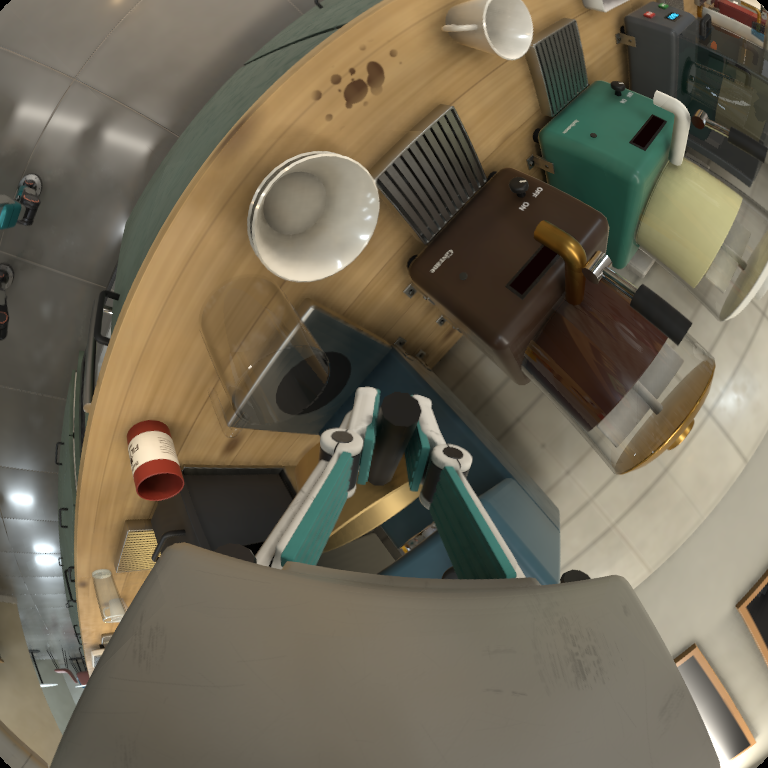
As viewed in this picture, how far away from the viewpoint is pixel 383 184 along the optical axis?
30.6 cm

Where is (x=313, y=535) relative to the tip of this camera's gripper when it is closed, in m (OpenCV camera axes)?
(-0.023, 0.019, -0.092)

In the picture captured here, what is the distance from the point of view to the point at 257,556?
7.1 cm

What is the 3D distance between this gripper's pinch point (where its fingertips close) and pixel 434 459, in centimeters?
5.1

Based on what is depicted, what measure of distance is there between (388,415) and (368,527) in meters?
0.185

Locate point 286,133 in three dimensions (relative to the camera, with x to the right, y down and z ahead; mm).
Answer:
(-90, -230, 225)

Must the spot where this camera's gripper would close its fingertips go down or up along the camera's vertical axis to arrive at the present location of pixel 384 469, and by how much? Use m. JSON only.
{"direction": "down", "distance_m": 0.025}

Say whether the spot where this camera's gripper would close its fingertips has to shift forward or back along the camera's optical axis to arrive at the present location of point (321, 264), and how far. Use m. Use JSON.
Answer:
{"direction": "forward", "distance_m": 0.121}

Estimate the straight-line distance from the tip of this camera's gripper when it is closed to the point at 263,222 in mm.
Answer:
220

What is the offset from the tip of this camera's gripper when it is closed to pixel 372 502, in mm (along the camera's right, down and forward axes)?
(-11, 49, 12)

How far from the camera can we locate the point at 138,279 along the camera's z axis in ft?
0.801

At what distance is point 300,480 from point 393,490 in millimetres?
75

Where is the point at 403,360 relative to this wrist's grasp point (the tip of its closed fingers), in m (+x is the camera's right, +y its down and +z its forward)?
(0.028, -0.060, 0.362)

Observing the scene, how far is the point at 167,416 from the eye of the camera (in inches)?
14.49

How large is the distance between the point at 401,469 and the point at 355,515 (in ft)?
0.138

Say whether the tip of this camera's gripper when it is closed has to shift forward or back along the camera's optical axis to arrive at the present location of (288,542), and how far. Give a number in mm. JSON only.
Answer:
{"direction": "back", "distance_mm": 100}

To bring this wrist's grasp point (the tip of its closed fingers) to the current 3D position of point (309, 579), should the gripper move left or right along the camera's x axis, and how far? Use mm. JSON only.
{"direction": "left", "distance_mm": 16}

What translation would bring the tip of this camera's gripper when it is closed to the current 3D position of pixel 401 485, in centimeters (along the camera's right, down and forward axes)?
(0.7, 4.1, 2.0)

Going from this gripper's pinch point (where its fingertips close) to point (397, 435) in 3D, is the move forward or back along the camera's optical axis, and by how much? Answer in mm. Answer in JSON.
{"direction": "back", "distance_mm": 32}

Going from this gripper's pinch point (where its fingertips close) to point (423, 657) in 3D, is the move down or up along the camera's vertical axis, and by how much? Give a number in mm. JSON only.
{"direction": "down", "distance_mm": 17}
